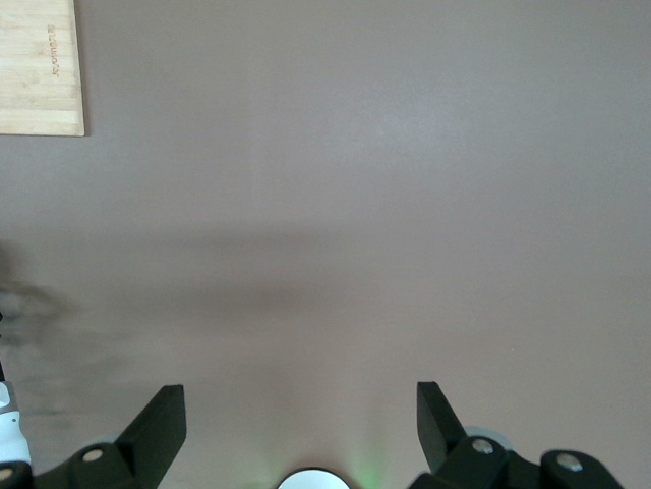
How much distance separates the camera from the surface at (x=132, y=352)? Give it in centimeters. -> 67.4 cm, roughly.
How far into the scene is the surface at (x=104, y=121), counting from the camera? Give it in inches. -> It's 23.9 in away.
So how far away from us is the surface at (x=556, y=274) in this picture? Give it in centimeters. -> The depth is 62.6 cm.
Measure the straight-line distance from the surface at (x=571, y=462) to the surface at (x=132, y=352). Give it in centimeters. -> Just about 71.4 cm.
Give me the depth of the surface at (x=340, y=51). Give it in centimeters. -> Close to 57.7 cm.
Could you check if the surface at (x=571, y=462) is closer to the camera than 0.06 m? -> No
